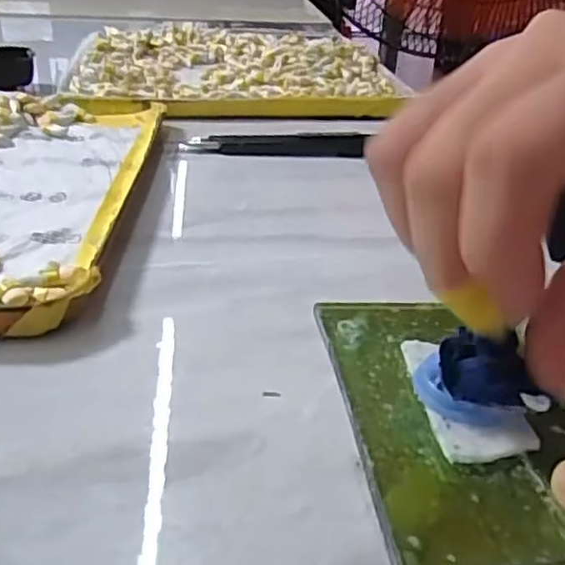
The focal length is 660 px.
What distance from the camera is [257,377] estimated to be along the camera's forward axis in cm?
19.6

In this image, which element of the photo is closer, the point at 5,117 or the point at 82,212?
the point at 82,212

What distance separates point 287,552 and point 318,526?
10 millimetres

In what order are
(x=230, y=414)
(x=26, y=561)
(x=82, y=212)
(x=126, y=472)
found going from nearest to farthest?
(x=26, y=561) < (x=126, y=472) < (x=230, y=414) < (x=82, y=212)

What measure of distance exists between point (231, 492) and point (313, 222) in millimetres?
158

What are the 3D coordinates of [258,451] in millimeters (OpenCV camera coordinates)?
(-6, 43, 168)

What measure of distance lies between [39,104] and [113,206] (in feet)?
0.465

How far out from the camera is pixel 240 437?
172 mm

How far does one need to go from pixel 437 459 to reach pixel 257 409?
0.163 feet

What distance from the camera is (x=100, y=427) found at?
0.174 meters

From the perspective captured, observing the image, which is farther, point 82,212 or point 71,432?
point 82,212

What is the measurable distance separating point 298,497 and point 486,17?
800 millimetres

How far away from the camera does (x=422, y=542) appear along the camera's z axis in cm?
14.1

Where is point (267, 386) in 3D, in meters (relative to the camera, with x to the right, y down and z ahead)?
(-0.005, 0.030, 0.192)

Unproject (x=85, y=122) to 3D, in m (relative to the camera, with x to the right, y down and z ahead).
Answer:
(-0.119, -0.097, 0.395)

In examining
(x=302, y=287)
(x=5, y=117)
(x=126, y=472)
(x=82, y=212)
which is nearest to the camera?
(x=126, y=472)

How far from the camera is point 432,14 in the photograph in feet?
2.720

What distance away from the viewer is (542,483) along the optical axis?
157mm

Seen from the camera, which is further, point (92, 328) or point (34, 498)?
point (92, 328)

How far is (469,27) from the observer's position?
2.761 feet

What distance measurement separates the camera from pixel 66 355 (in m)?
0.200

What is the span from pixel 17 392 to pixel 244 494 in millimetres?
74

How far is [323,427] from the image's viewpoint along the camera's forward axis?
0.177 metres
